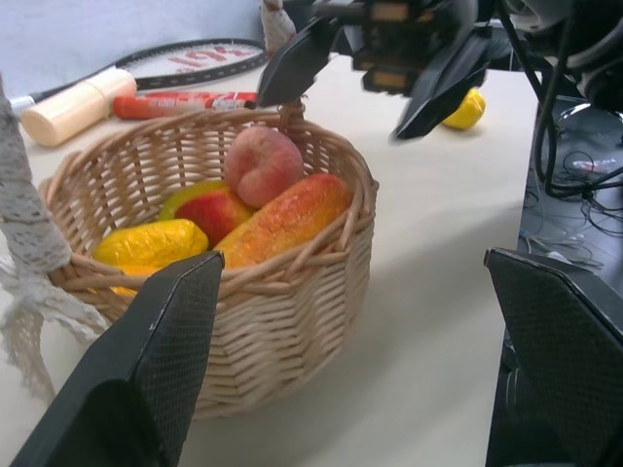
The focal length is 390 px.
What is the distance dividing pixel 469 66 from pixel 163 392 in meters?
0.165

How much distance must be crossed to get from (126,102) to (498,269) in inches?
22.01

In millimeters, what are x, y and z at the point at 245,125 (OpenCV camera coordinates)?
(-47, -79, 275)

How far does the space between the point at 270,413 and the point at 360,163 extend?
0.449 ft

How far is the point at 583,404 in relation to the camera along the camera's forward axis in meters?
0.066

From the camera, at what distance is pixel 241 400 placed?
17.2cm

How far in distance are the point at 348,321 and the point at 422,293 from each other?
7.8 centimetres

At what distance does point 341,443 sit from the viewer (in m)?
0.179

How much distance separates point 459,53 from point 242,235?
4.85 inches

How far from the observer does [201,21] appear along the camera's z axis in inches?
34.51

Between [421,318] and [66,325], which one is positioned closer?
[66,325]

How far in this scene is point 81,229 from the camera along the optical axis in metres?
0.226

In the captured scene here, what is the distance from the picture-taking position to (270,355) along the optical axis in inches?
6.42

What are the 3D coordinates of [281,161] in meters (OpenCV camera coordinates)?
(-0.018, -0.044, 0.232)

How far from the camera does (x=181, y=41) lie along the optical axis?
2.756 feet

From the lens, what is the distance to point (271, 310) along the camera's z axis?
5.86 inches

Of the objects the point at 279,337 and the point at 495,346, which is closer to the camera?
the point at 279,337

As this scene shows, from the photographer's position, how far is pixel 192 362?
0.076 metres

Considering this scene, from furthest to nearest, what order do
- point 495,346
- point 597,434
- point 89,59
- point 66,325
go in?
point 89,59 → point 495,346 → point 66,325 → point 597,434

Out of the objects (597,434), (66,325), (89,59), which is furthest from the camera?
(89,59)

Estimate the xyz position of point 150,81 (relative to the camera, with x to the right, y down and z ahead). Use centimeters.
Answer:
(-26.0, -24.9, 61.5)

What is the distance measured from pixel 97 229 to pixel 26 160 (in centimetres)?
13.6

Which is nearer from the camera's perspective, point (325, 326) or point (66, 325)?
point (66, 325)
